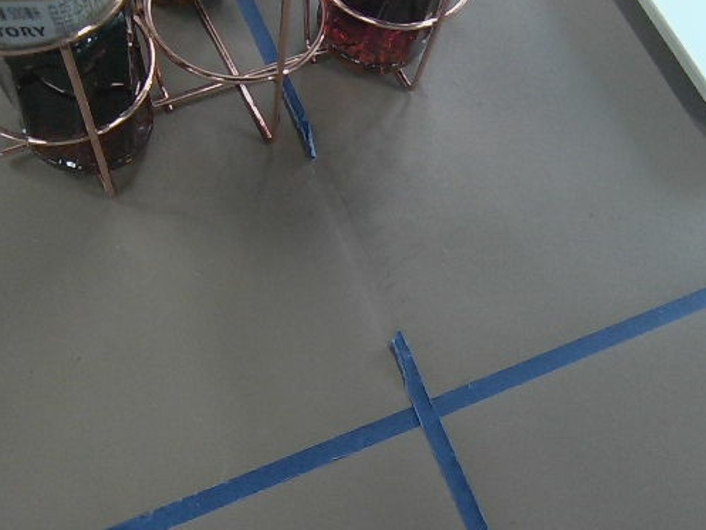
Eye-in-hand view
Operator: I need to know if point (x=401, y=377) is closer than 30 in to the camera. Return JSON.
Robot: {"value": true}
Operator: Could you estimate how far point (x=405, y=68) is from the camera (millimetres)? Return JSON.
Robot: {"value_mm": 389}
